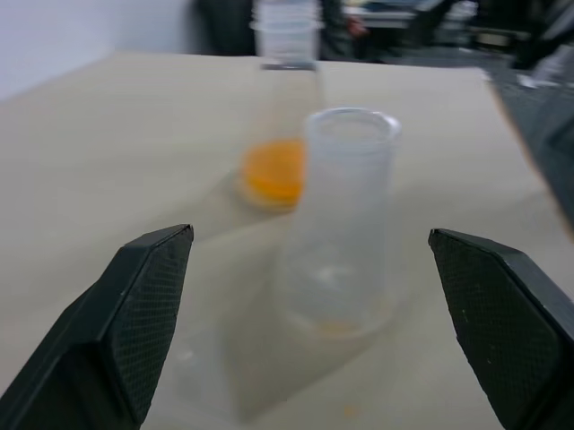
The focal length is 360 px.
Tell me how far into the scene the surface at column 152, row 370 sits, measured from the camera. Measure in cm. 7.1
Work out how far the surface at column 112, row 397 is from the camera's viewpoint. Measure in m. 0.061
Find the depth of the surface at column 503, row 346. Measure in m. 0.068
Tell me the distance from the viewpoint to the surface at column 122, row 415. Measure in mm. 63
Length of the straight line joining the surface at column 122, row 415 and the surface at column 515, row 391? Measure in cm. 7.3
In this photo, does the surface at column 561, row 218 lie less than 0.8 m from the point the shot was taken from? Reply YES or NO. YES
